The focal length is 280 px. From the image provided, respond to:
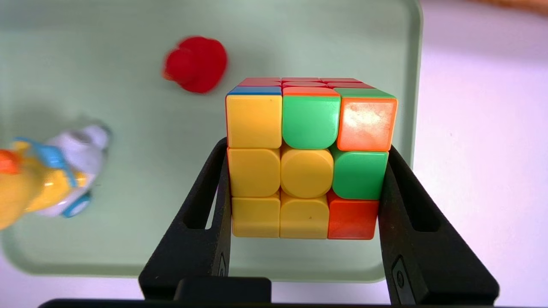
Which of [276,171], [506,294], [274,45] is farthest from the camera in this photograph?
[506,294]

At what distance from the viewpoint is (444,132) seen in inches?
9.99

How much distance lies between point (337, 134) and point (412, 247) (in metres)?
0.05

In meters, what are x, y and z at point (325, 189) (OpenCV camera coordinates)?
(0.019, 0.013, 0.111)

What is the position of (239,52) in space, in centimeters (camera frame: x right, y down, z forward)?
(-3.3, -9.2, 24.6)

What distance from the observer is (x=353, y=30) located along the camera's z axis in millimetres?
242

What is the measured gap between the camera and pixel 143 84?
9.86 inches

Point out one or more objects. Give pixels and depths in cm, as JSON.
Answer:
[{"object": "puzzle cube", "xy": [306, 160], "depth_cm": 10.6}]

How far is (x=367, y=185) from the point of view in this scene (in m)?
0.11

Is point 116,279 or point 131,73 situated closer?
point 131,73

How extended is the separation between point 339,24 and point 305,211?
0.19 metres

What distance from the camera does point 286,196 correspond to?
115 mm

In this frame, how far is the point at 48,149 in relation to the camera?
0.21m

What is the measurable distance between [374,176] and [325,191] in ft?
0.07

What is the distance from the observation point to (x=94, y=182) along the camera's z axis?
0.860ft

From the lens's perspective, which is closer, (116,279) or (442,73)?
(442,73)

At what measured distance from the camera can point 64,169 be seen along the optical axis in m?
0.21

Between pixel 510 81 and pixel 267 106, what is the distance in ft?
0.87
